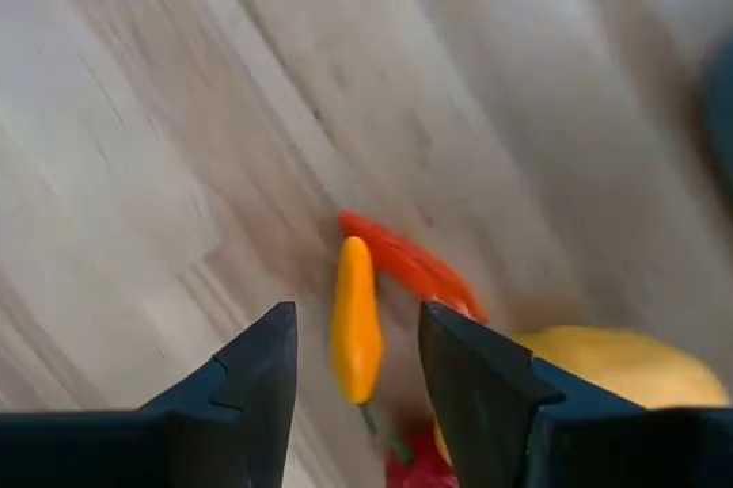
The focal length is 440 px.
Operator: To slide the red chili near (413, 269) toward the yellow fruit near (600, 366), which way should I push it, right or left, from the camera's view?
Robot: Right
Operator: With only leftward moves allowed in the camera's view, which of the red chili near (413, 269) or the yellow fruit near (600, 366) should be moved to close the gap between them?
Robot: The yellow fruit
